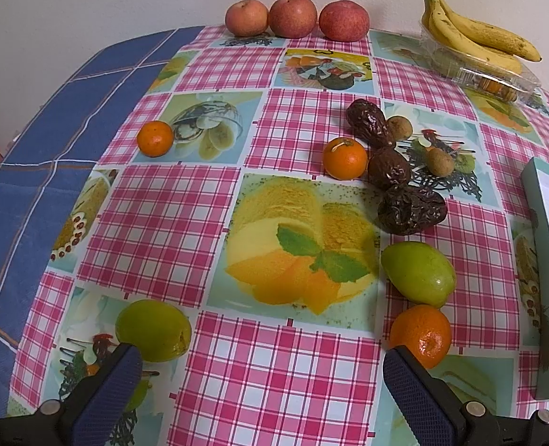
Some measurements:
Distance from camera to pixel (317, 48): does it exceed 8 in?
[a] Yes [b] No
a
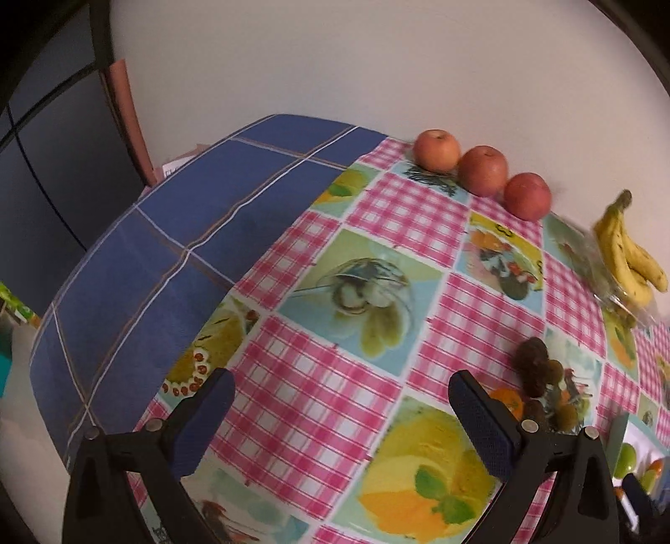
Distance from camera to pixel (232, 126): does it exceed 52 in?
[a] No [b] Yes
a
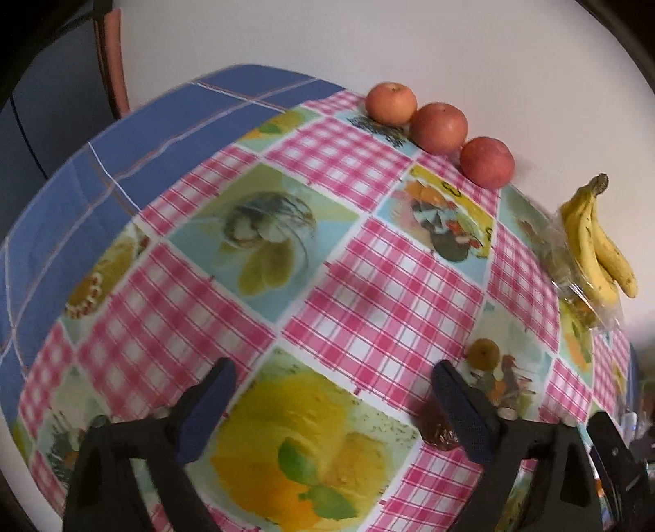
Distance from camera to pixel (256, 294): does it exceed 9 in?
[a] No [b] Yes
a
